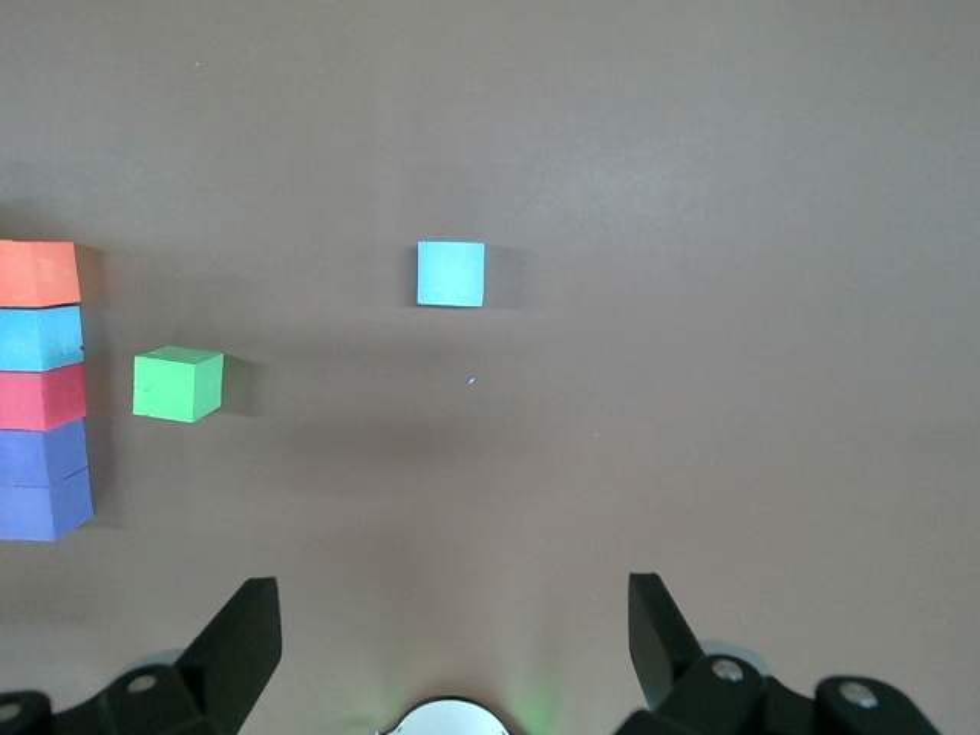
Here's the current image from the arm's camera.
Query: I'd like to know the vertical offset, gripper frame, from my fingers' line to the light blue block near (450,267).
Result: Move 0.109 m up.
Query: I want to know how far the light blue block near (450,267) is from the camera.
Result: The depth is 0.550 m.
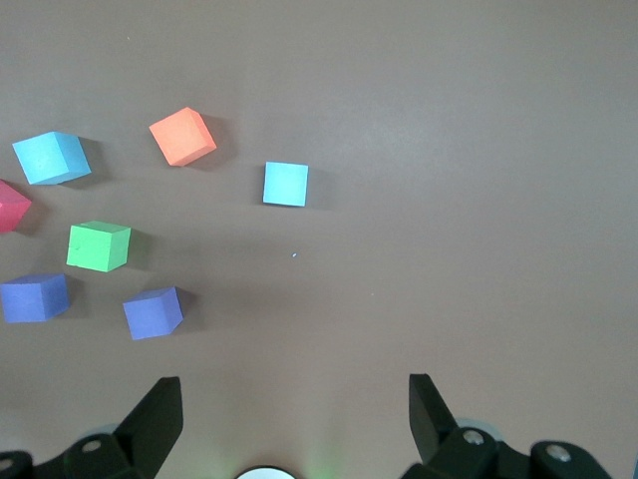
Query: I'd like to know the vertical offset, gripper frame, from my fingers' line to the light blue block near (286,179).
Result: Move 0.102 m up.
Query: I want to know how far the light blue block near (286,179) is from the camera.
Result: The depth is 0.555 m.
